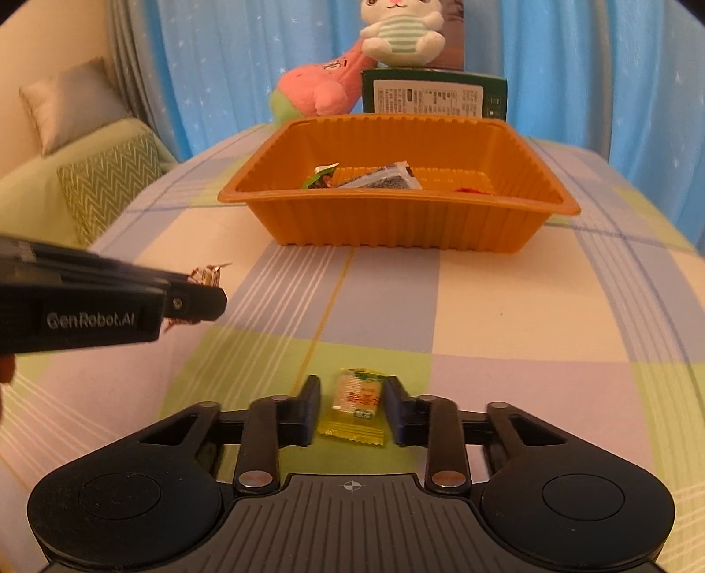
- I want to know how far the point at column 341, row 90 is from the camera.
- Close to 17 inches.
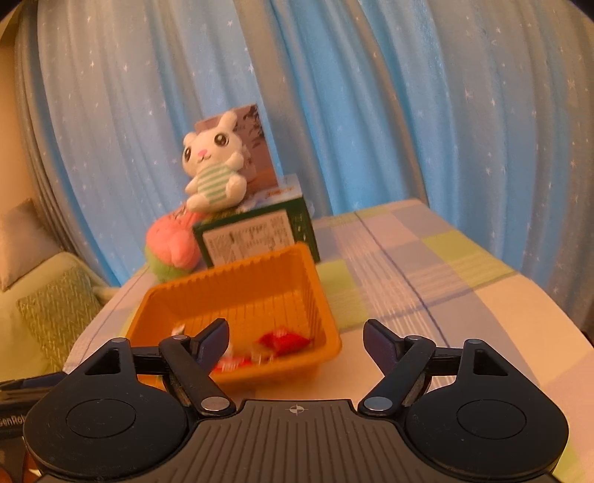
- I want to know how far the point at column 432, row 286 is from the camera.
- Close to 14 inches.
